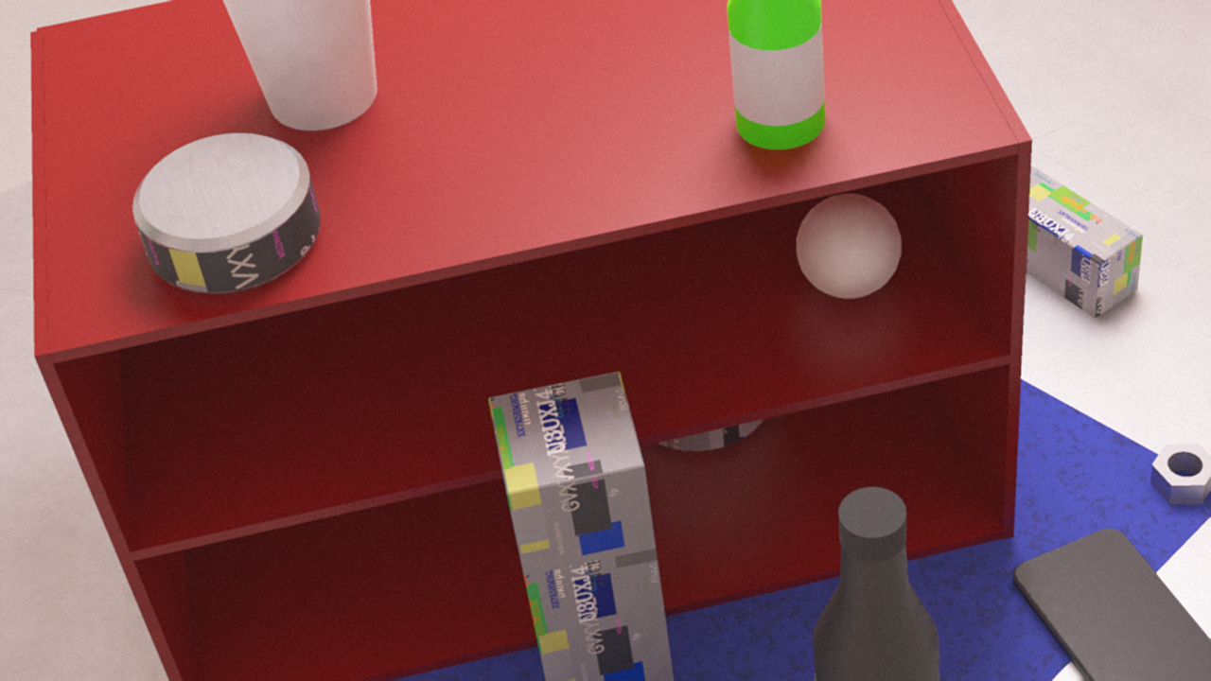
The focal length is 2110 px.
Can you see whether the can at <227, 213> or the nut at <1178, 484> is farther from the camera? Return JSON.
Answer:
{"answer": "nut"}
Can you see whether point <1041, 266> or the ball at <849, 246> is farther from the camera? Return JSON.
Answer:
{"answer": "point <1041, 266>"}
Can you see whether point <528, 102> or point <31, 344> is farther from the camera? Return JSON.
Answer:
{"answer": "point <31, 344>"}
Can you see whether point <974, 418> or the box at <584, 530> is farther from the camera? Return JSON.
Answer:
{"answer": "point <974, 418>"}
